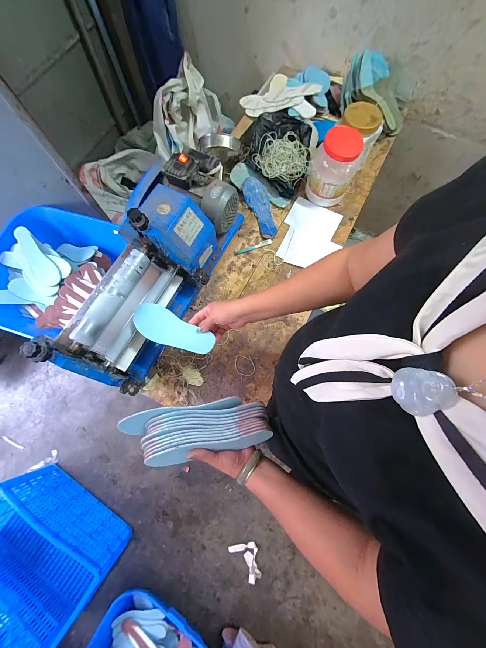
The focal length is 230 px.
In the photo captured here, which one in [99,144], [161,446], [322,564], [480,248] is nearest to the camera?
[480,248]

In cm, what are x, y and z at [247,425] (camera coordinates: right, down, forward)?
(0.7, 18.8, 42.0)

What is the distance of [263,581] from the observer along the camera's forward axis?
1.063 metres

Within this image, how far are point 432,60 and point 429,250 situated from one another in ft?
4.086

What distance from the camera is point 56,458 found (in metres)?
1.227

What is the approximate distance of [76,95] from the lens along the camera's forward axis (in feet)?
4.178

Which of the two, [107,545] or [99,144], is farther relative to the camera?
[99,144]

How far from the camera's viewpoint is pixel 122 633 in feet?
3.182

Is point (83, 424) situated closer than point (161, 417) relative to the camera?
No

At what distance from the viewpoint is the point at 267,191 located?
0.858 meters

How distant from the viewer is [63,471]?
120.1cm

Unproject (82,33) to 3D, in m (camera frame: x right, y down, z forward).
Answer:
(-0.777, -1.399, 1.179)

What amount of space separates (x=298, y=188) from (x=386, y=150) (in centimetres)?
40.7

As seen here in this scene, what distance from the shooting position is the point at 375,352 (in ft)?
0.611

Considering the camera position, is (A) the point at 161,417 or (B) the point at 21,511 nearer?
(A) the point at 161,417

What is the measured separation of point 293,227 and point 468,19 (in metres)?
0.829

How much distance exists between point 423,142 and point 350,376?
1393 millimetres

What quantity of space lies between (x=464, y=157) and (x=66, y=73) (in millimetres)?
1944

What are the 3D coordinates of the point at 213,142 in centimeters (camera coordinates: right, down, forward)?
(-9.7, -58.2, 77.3)

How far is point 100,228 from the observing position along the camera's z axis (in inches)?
38.99

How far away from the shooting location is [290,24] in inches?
38.49

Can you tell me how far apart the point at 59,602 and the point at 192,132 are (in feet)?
7.308

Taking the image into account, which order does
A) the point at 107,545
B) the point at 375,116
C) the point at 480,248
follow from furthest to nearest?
the point at 107,545 → the point at 375,116 → the point at 480,248
